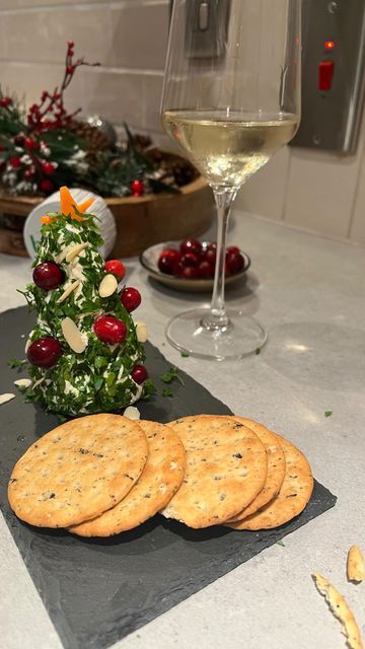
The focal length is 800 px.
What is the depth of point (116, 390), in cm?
46.6
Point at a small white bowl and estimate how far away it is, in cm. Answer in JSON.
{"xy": [179, 281], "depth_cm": 63.8}
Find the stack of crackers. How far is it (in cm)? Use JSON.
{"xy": [160, 475], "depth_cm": 39.9}
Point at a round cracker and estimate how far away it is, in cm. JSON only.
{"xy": [77, 471], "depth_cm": 40.6}
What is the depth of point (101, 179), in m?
0.747
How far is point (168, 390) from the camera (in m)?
0.496
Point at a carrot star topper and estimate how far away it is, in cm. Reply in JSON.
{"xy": [69, 207], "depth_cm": 45.9}
